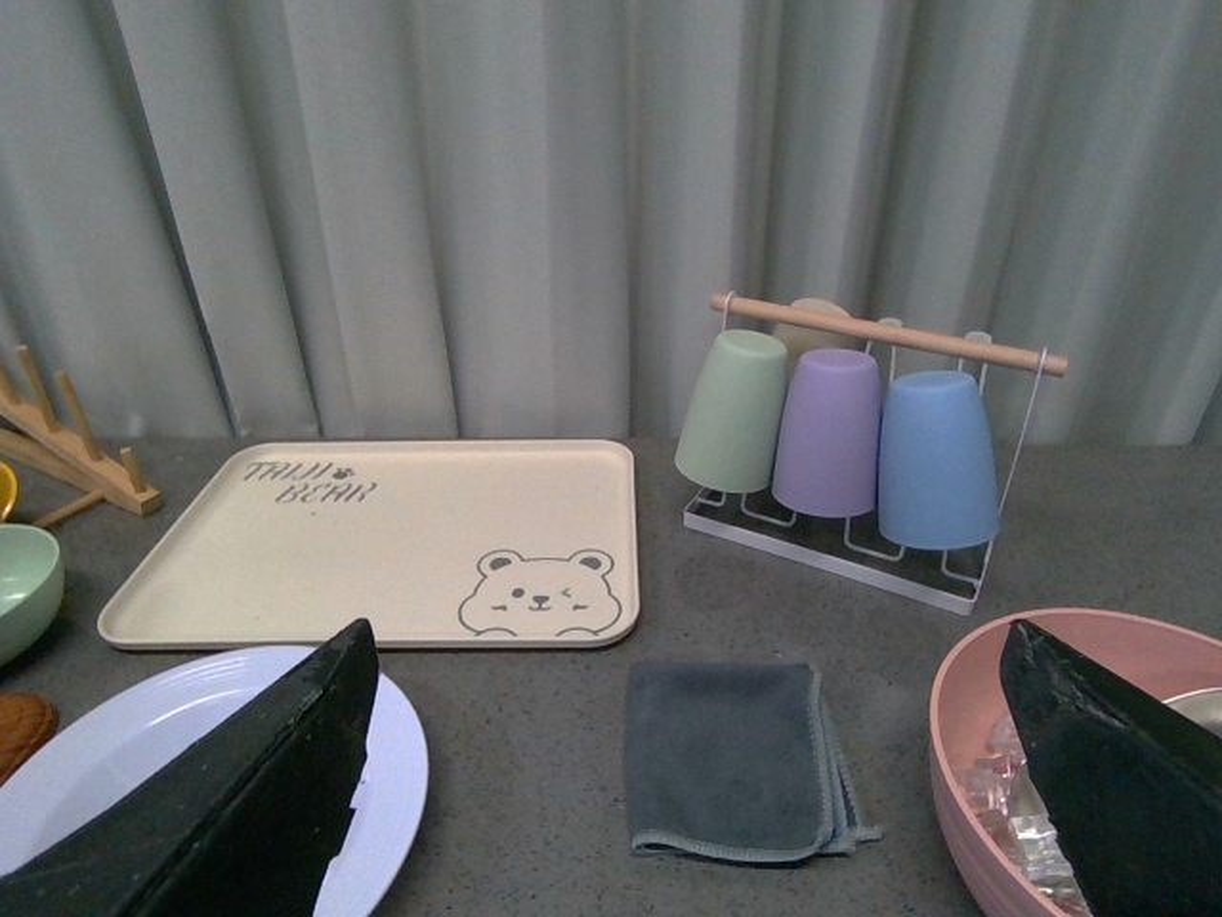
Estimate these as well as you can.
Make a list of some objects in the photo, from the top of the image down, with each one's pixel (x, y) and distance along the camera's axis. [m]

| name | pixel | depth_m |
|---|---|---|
| cup rack | [37, 436] | 0.689 |
| light green cup | [728, 438] | 0.568 |
| purple cup | [827, 442] | 0.530 |
| blue cup | [938, 490] | 0.504 |
| beige bear tray | [503, 545] | 0.622 |
| cup rack | [854, 549] | 0.596 |
| green bowl | [31, 564] | 0.549 |
| pink bowl | [1165, 660] | 0.392 |
| white plate | [104, 755] | 0.410 |
| dark gray cloth | [724, 761] | 0.428 |

